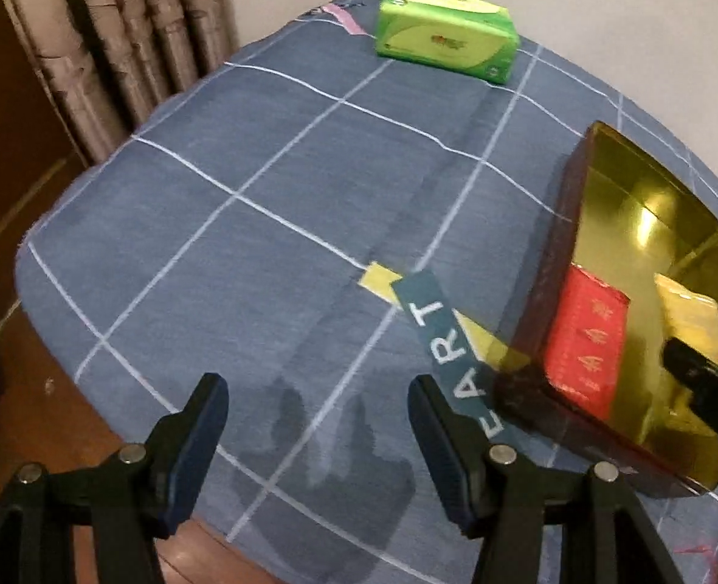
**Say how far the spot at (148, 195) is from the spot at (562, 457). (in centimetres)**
Approximately 31.2 cm.

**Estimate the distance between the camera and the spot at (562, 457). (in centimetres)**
Approximately 17.6 cm.

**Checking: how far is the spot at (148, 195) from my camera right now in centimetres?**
Approximately 22.4 cm.

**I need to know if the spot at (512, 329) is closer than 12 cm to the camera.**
No.

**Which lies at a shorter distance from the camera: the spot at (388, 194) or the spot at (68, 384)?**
The spot at (388, 194).

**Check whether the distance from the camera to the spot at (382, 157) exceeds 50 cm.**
No.

